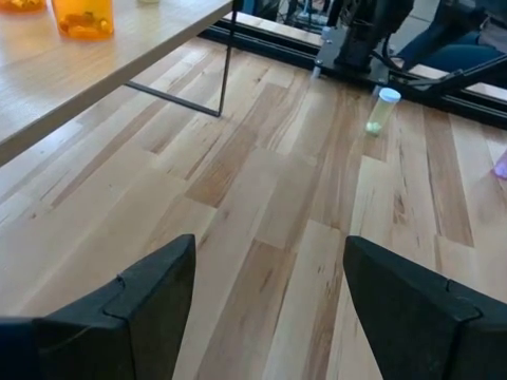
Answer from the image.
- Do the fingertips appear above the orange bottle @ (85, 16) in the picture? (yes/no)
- No.
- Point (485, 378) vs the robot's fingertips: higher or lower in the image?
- In the image, point (485, 378) appears lower than the robot's fingertips.
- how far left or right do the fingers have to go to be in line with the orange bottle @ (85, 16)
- I'd say 12.3 centimetres to the left.
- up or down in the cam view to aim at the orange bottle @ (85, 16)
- Camera frame says up.
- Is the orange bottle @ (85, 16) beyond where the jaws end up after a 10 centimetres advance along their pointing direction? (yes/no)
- yes
